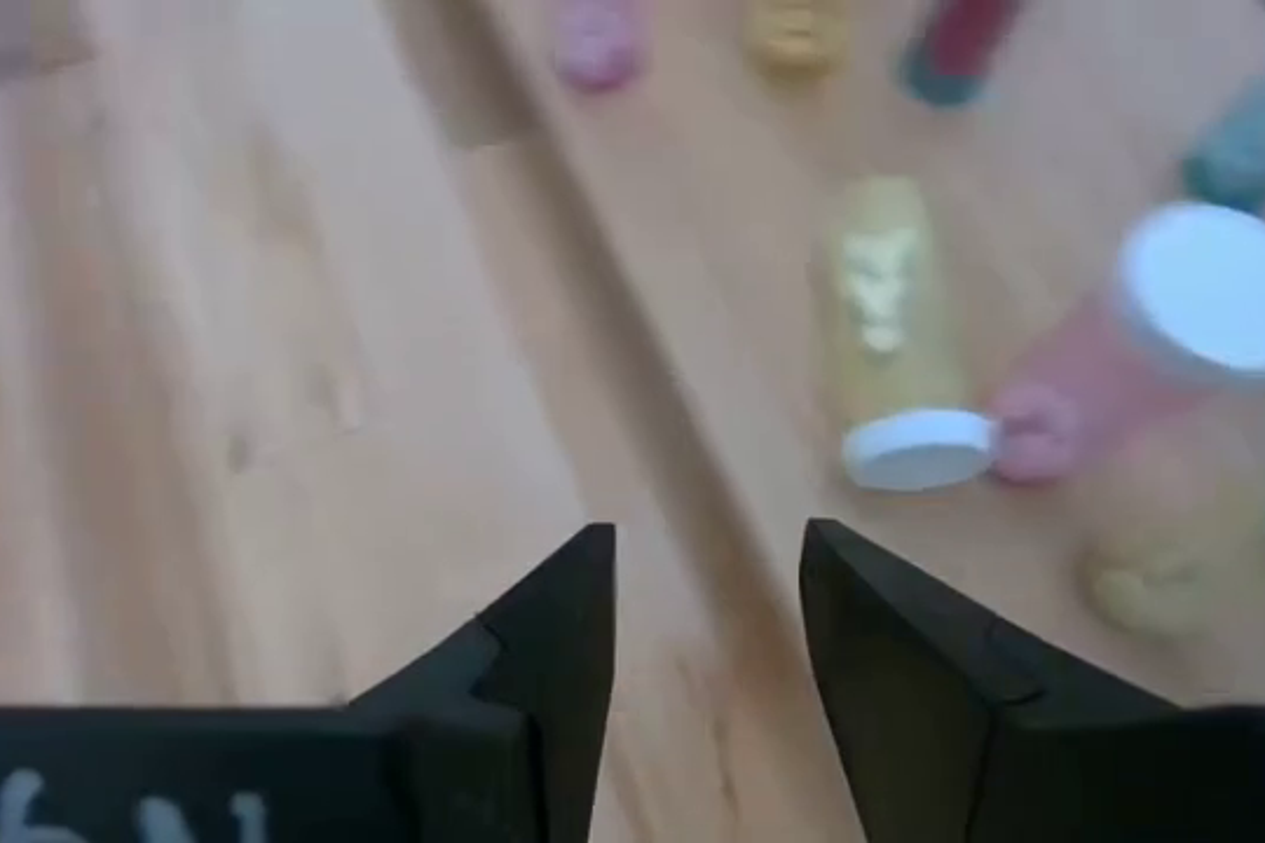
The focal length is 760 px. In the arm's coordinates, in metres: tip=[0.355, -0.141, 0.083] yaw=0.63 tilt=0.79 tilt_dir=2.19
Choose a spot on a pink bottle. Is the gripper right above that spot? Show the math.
Pink bottle: pixel (1181, 317)
Going straight down, the gripper lands at: (682, 649)
Gap right in the picture ≈ 0.063 m
Gap up in the picture ≈ 0.029 m
Picture right, in the arm's axes = (cos(yaw), sin(yaw)) = (cos(0.63), sin(0.63)) = (0.808, 0.589)
Picture up, in the arm's axes = (-sin(yaw), cos(yaw)) = (-0.589, 0.808)
Move = gap right × picture right + gap up × picture up = 0.063 × (0.808, 0.589) + 0.029 × (-0.589, 0.808) = (0.034, 0.061) m
Target = tip + move = (0.355, -0.141) + (0.034, 0.061) = (0.389, -0.080) m
Distance to move = √(0.034² + 0.061²) = 0.070 m
Lined up (within 0.02 m)? 0.070 ≥ 0.02, so no
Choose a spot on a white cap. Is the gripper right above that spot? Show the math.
White cap: pixel (919, 450)
Going straight down, the gripper lands at: (682, 649)
Gap right in the picture ≈ 0.042 m
Gap up in the picture ≈ 0.027 m
Picture right, in the arm's axes = (cos(yaw), sin(yaw)) = (cos(0.63), sin(0.63)) = (0.808, 0.589)
Picture up, in the arm's axes = (-sin(yaw), cos(yaw)) = (-0.589, 0.808)
Move = gap right × picture right + gap up × picture up = 0.042 × (0.808, 0.589) + 0.027 × (-0.589, 0.808) = (0.018, 0.047) m
Target = tip + move = (0.355, -0.141) + (0.018, 0.047) = (0.373, -0.094) m
Distance to move = √(0.018² + 0.047²) = 0.050 m
Lined up (within 0.02 m)? 0.050 ≥ 0.02, so no
